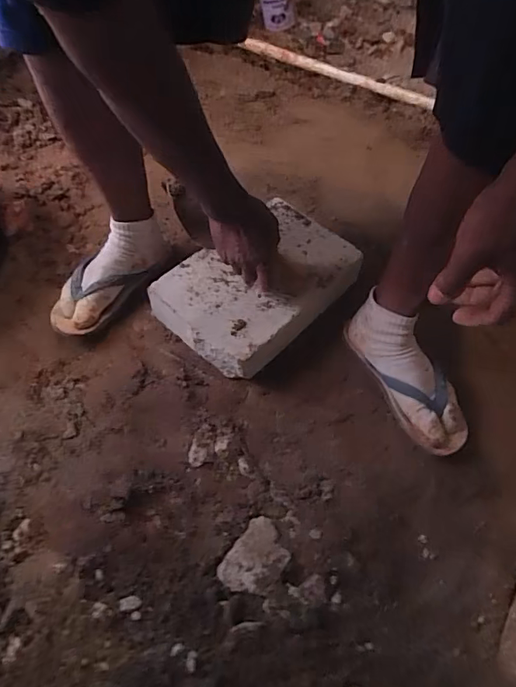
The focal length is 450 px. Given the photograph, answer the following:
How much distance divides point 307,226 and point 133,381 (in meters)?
0.392

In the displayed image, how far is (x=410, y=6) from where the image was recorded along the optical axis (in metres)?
1.282

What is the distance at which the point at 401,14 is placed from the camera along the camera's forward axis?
4.251 feet

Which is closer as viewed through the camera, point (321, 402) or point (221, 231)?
point (221, 231)

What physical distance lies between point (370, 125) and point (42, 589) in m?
1.139

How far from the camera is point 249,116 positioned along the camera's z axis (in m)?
1.152

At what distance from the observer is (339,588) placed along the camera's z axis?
0.536 metres

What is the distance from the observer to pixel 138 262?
75.4 cm

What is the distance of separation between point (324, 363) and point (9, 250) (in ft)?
1.986

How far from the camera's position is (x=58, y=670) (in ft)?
1.523

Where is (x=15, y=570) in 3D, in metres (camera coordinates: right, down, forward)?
(-0.309, 0.290, 0.579)

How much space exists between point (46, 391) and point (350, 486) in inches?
18.36

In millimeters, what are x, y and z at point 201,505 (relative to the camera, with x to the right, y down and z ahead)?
(-77, 219, 612)

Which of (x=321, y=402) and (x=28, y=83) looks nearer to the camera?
(x=321, y=402)

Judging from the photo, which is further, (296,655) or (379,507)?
(379,507)

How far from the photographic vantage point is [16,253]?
2.725 feet

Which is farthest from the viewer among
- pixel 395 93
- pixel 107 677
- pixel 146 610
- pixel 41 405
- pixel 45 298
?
pixel 395 93

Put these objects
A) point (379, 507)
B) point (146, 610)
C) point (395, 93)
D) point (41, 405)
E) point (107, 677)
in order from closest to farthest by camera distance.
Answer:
point (107, 677) → point (146, 610) → point (379, 507) → point (41, 405) → point (395, 93)

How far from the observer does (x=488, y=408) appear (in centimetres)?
73.3

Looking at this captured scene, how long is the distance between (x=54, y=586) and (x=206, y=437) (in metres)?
0.259

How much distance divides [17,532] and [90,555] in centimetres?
11.8

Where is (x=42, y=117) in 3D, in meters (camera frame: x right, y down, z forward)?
(-0.492, -0.518, 1.039)

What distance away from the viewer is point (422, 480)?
2.086 feet
